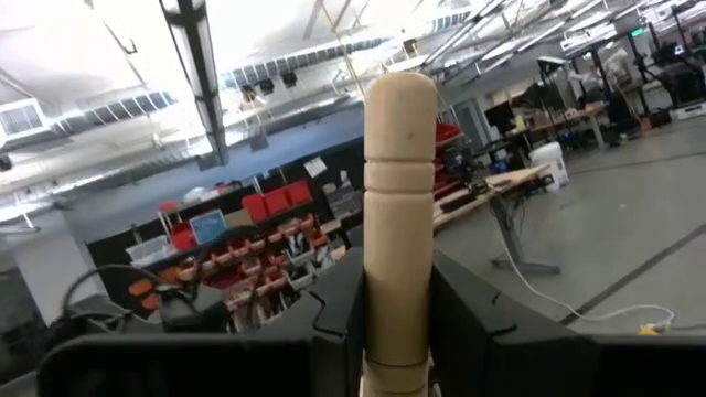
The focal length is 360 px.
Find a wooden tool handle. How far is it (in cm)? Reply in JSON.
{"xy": [400, 100], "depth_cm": 8.0}
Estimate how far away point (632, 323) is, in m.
1.88
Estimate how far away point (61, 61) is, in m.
2.74
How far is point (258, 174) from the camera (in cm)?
473.3
